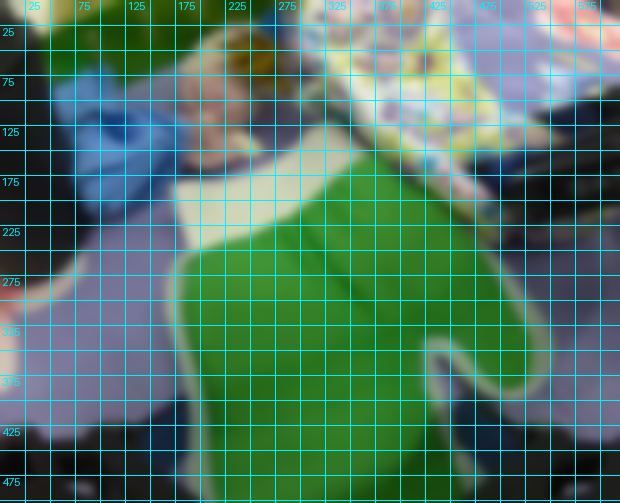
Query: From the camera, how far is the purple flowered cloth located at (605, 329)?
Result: 162 mm.
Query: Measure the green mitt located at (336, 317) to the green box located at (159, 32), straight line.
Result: 223 mm.
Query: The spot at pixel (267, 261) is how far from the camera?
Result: 168 mm.
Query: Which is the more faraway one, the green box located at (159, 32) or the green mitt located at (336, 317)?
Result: The green box.
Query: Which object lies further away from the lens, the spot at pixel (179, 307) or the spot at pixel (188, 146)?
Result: The spot at pixel (188, 146).
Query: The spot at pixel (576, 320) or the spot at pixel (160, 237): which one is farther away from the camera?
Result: The spot at pixel (160, 237).
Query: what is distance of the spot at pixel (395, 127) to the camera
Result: 179 mm.
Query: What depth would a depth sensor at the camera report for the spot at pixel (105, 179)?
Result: 178 mm.
